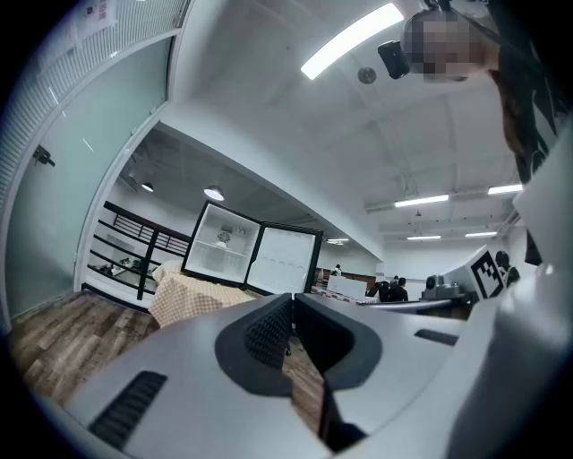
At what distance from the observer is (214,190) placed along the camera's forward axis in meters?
2.814

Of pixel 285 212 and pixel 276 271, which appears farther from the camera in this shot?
pixel 285 212

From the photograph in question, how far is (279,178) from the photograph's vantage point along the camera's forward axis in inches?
86.15

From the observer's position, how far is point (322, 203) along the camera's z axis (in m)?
2.872

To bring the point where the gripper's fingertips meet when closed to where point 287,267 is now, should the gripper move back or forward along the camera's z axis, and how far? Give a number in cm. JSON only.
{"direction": "forward", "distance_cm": 66.1}

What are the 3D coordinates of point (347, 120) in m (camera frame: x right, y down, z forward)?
(1.120, -2.056, 2.034)

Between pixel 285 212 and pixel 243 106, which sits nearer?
pixel 243 106

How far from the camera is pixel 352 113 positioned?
1.882m

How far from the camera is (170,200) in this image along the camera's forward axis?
117.54 inches

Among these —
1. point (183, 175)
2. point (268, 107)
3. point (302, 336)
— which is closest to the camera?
point (302, 336)

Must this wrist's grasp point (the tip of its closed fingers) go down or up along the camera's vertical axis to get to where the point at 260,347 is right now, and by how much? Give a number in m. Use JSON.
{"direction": "down", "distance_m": 0.018}

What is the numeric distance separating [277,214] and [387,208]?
3.541 meters

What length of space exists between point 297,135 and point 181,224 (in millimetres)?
3673

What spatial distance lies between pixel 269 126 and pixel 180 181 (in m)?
2.981

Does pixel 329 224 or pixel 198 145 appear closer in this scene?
pixel 198 145

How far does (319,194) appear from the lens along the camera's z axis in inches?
110.96

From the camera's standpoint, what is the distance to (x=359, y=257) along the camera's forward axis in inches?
211.67

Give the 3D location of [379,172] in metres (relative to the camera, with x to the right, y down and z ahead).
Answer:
(2.259, -1.416, 2.868)

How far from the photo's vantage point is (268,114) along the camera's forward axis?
2.099m

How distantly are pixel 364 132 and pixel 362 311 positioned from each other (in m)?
3.206

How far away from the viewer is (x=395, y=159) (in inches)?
93.85

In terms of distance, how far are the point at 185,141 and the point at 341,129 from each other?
2713 millimetres

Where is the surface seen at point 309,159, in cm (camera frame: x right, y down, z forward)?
(45.0, -151.8, 271.8)

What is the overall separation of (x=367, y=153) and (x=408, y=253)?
4.638 meters

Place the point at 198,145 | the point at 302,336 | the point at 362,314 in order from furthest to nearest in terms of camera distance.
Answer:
1. the point at 198,145
2. the point at 302,336
3. the point at 362,314

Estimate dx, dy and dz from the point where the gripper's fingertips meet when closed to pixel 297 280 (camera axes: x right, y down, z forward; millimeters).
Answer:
(43, 232, 621)

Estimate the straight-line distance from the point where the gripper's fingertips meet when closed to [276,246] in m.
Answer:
0.731
